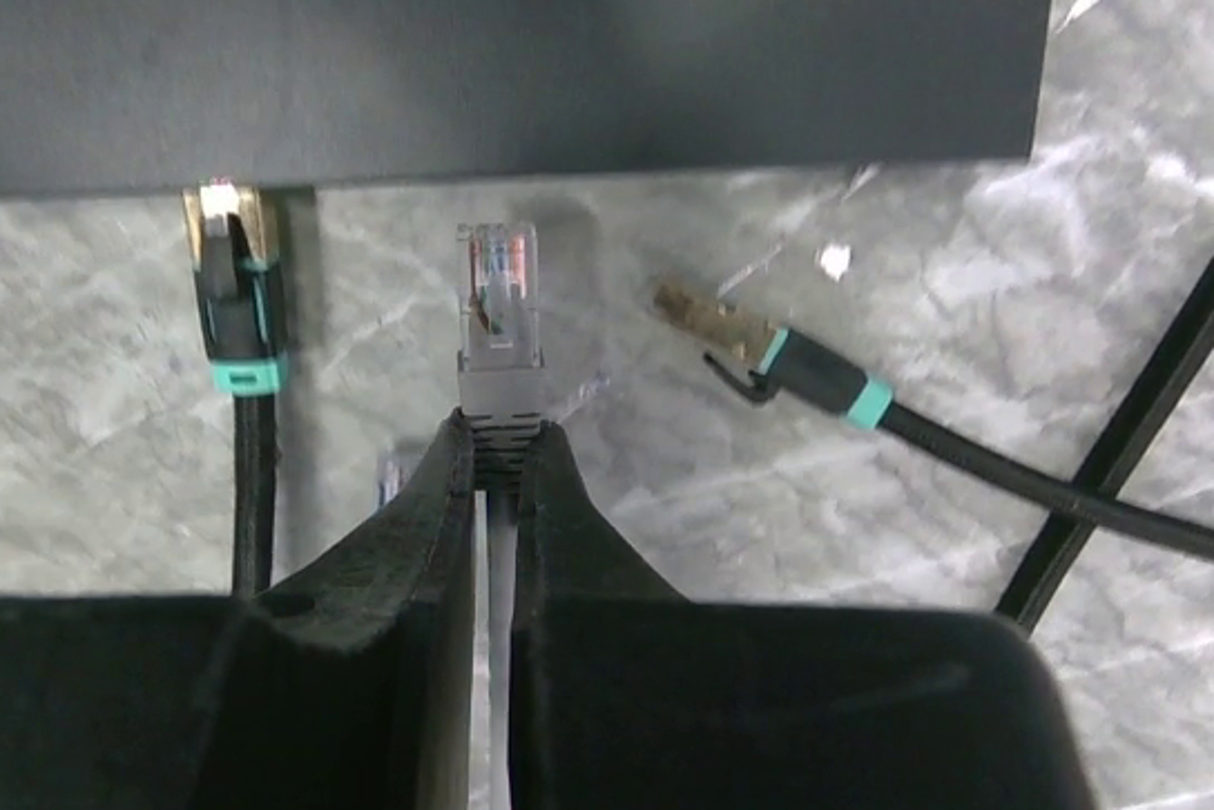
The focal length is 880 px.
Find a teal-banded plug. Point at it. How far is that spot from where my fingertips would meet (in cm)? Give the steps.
Where the fingertips would meet: at (502, 444), depth ≈ 14.9 cm
Teal-banded plug: at (233, 222), depth ≈ 13.1 cm
Forward = object depth - fingertip depth = 13.1 - 14.9 = -1.8 cm
Right of the fingertips ≈ -4.0 cm
Down from the fingertips ≈ -3.5 cm
Straight-line distance = √(forward² + right² + down²) = √((-1.8)² + (-4.0)² + (-3.5)²) = 5.6 cm
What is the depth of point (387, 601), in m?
0.076
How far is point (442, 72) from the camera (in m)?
0.116
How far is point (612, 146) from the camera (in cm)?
11.9
